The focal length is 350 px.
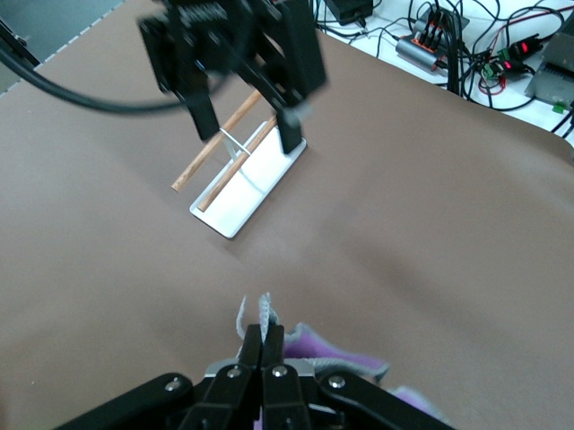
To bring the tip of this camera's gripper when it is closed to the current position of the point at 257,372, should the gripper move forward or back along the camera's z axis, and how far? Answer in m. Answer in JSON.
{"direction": "back", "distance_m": 0.038}

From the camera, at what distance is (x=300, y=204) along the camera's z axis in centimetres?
62.8

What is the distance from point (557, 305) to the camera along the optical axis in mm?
493

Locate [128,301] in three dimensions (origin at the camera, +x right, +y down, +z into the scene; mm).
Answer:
(-279, 148, 601)

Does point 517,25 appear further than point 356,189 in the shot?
Yes

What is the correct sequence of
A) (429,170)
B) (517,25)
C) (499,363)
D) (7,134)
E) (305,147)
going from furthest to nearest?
1. (7,134)
2. (517,25)
3. (305,147)
4. (429,170)
5. (499,363)

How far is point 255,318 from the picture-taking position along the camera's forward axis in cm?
55.4

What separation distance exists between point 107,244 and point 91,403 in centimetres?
27.1

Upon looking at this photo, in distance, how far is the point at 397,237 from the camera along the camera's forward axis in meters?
0.573

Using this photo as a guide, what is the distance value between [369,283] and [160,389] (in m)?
0.476

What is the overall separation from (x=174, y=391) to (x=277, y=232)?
50.7cm

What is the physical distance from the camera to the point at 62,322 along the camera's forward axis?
604 mm

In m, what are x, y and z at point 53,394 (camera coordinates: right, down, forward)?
(-0.380, 0.287, 0.553)

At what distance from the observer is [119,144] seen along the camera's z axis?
29.88 inches

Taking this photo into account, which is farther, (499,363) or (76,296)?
(76,296)

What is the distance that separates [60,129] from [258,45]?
77.4cm

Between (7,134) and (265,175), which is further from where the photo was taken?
(7,134)

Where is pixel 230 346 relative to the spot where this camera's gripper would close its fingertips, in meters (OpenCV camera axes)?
(-0.080, 0.144, 0.377)

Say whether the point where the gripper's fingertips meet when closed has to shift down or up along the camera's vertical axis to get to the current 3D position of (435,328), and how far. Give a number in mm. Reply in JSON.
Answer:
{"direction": "down", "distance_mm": 105}

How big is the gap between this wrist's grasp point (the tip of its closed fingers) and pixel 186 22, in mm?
213

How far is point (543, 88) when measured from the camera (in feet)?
2.073

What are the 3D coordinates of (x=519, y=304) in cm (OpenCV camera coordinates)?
(33.6, 12.8, 50.1)

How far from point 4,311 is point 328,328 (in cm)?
59.1

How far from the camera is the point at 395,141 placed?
651mm

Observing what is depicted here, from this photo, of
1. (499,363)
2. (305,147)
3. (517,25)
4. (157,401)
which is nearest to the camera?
(157,401)

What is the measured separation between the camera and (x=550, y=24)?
71.5 centimetres

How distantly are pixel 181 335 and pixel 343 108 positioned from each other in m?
0.520
